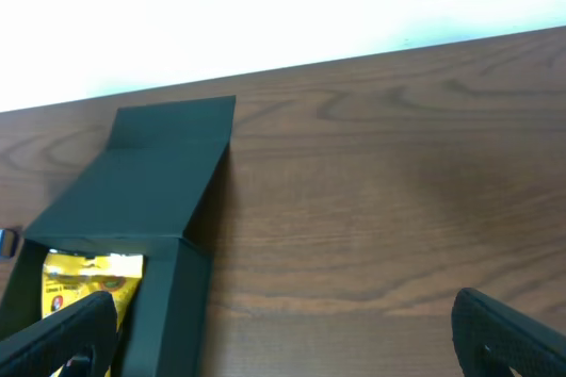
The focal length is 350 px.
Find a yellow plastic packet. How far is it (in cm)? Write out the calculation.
Location: (77, 276)
Endpoints: (42, 288), (133, 292)
Size in pixels = √((133 − 42)² + (292 − 288)²) = 91 px
Real size ≈ 10.6 cm
Depth = focal length × real size ÷ size in pixels = 350 × 10.6 ÷ 91 = 40.8 cm
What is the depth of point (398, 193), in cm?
39.8
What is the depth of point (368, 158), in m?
0.43
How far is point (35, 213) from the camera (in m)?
0.50
